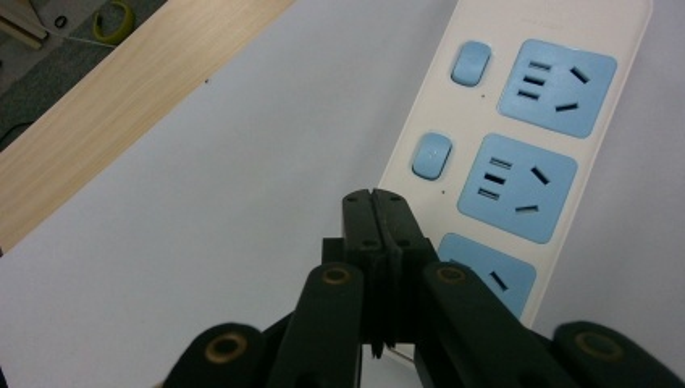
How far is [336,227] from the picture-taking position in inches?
6.87

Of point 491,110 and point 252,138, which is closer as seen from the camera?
point 491,110

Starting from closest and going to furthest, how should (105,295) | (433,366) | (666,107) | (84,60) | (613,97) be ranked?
(433,366) → (613,97) → (666,107) → (105,295) → (84,60)

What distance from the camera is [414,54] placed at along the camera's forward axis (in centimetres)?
18.2

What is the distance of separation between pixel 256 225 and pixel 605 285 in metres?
0.16

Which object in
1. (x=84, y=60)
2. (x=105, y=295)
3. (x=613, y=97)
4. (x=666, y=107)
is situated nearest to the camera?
(x=613, y=97)

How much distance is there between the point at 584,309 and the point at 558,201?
53 mm

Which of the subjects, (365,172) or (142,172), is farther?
(142,172)

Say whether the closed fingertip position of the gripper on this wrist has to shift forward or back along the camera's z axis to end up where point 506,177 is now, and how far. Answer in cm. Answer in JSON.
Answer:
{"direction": "forward", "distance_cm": 1.8}

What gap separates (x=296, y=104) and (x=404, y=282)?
13.9 cm

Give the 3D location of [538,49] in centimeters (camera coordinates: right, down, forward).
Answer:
(7.7, -5.7, 13.7)

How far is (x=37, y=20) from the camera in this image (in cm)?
127.3

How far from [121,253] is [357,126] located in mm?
153

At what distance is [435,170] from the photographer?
137 millimetres

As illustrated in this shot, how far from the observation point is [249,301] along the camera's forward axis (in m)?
0.18

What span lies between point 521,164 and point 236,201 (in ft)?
0.46

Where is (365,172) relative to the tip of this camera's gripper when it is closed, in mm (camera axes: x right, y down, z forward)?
(2, -19, 63)

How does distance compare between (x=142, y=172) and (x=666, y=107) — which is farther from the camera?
(x=142, y=172)

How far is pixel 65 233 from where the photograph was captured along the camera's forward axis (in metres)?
0.21

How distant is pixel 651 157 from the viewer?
0.15 metres

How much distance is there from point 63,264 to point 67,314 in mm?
30

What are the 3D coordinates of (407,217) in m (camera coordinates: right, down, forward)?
(0.018, 0.006, 0.095)

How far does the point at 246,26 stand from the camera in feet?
0.78

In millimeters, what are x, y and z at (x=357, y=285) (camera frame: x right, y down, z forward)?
(3, 18, 69)

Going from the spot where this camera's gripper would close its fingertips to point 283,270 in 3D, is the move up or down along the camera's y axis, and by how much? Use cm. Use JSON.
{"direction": "down", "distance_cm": 3.1}

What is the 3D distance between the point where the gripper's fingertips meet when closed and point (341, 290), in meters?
0.05

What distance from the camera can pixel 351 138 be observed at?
0.18 meters
